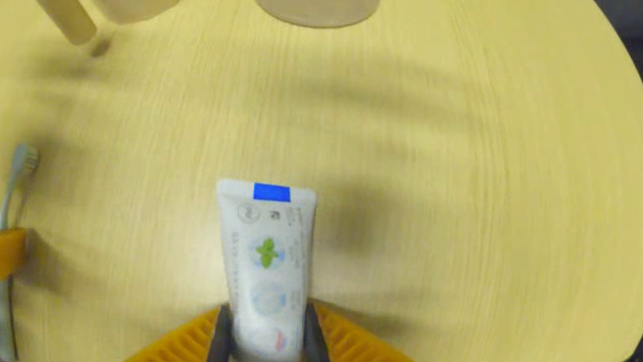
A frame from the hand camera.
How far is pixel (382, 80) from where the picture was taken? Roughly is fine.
The camera is separated from pixel (382, 80) by 0.18 metres.
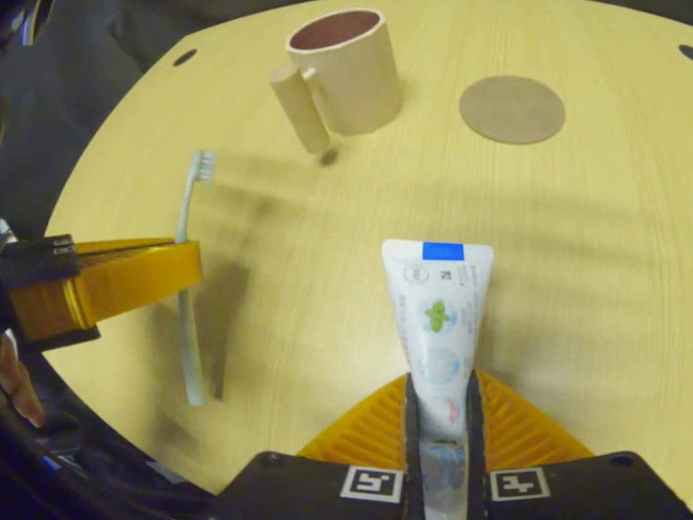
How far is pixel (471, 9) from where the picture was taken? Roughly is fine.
The camera is separated from pixel (471, 9) by 0.29 metres.
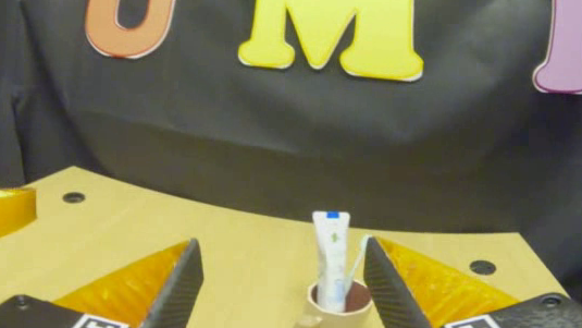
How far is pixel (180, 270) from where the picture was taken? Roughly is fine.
The camera is separated from pixel (180, 270) by 0.13 metres.
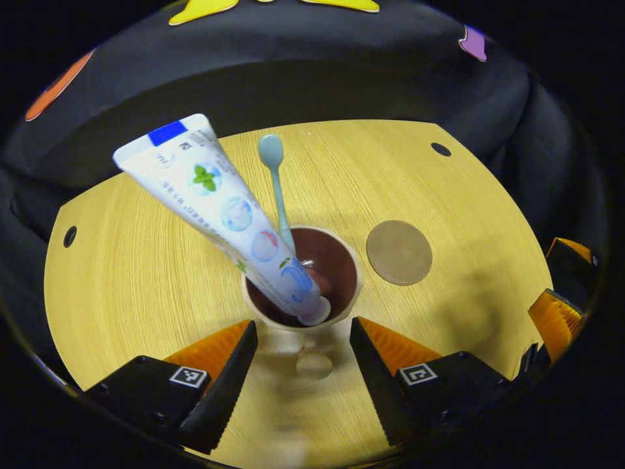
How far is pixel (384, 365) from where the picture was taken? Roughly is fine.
The camera is separated from pixel (384, 365) by 0.08 metres.
